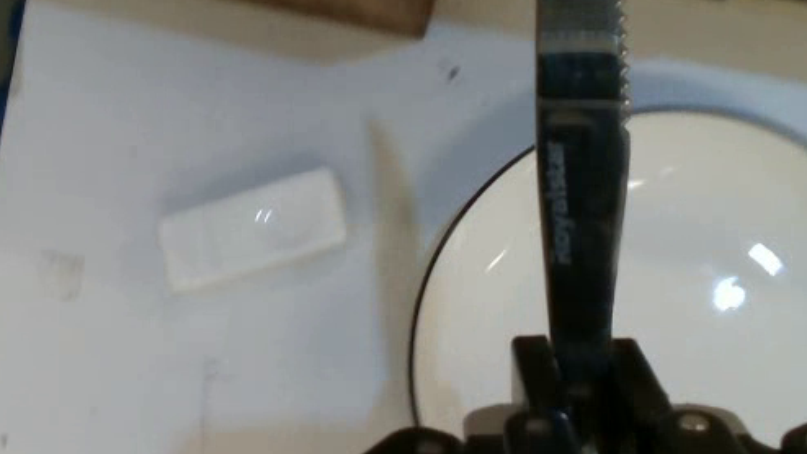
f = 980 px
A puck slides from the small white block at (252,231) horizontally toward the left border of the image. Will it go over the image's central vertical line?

No.

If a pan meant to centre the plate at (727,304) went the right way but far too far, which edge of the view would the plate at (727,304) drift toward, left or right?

Left.

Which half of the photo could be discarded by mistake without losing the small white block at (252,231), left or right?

Right.

